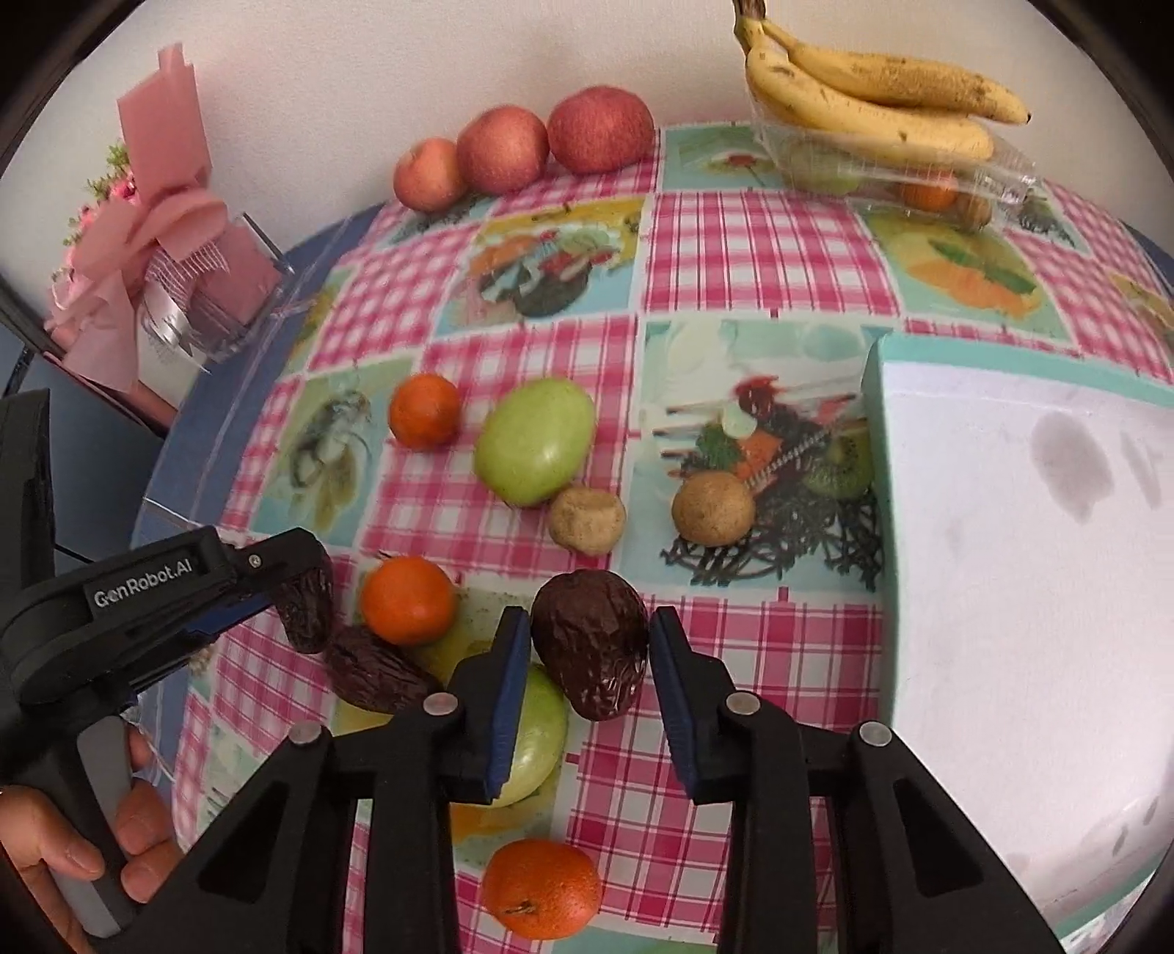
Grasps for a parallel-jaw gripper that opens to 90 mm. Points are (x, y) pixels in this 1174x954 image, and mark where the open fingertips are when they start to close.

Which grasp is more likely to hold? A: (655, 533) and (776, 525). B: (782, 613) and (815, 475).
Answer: A

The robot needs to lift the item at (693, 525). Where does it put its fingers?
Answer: [[646, 523], [784, 511]]

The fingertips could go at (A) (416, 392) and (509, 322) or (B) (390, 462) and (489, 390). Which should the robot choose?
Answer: B

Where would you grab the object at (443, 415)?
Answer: [[395, 468], [476, 376]]

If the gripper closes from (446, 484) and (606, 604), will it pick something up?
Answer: No

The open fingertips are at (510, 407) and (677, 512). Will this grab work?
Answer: Yes

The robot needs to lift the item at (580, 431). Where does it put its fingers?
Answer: [[467, 528], [641, 396]]

